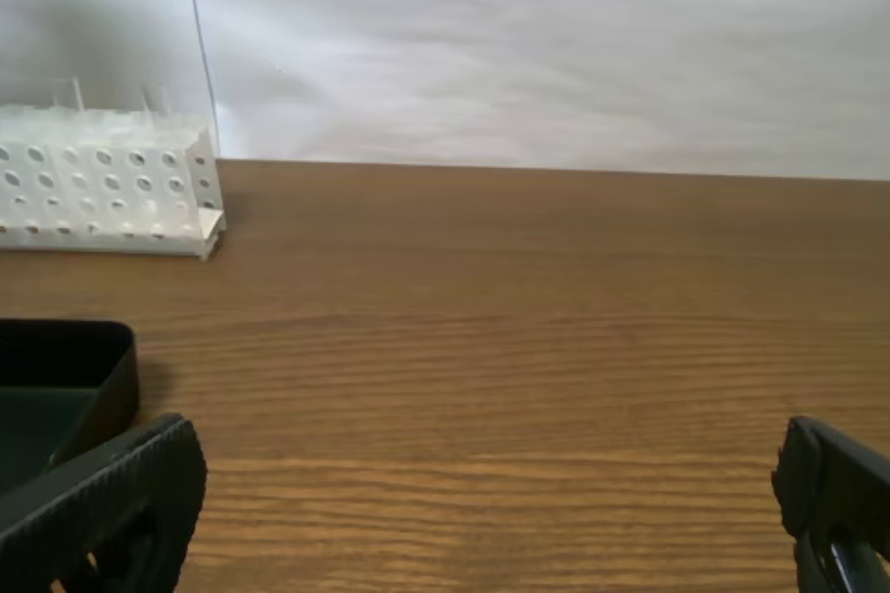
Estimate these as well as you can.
Along the gripper's pointing direction, the black tray near 8,393 lies ahead of the fingertips by 17.7 centimetres.
The axial distance from the jaws to the perforated white rack near 72,192 is 32.1 centimetres.
To bring the tool in line with the perforated white rack near 72,192, nudge it left.
I need to move sideways to line up with the black tray near 8,393, and the move is 26.7 centimetres left.
